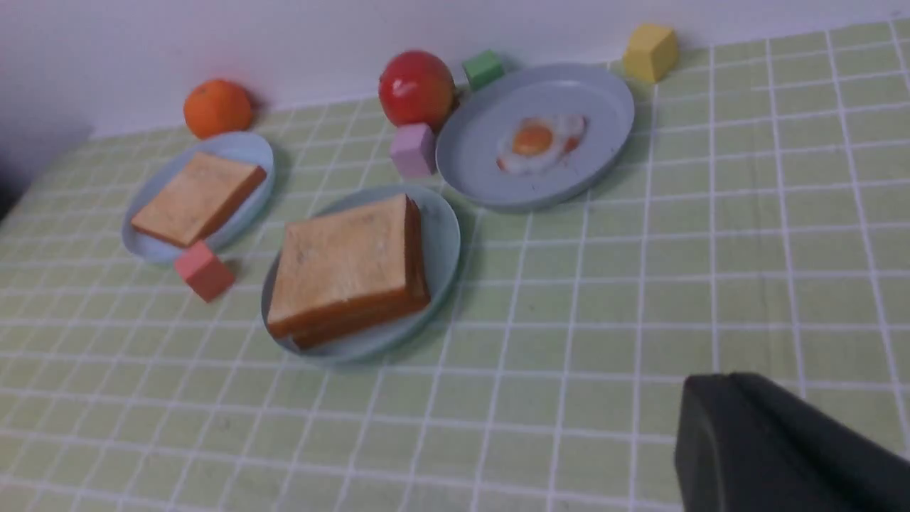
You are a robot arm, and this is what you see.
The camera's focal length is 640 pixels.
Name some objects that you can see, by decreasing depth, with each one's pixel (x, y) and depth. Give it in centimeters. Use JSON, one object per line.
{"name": "orange fruit", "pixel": [215, 107], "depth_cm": 77.2}
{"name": "plate", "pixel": [250, 148], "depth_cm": 75.5}
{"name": "bread slice", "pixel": [200, 199], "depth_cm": 70.5}
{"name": "green cube", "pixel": [485, 67], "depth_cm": 65.2}
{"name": "plate", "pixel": [466, 153], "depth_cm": 62.6}
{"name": "red apple", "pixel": [416, 86], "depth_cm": 62.1}
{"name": "pink block", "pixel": [412, 146], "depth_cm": 61.0}
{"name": "red cube", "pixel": [208, 276], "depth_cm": 61.0}
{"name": "fried egg", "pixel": [537, 144], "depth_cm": 59.1}
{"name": "yellow block", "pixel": [651, 52], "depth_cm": 58.2}
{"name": "plate", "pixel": [440, 229], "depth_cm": 57.0}
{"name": "bread slice", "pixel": [342, 274], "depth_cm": 51.6}

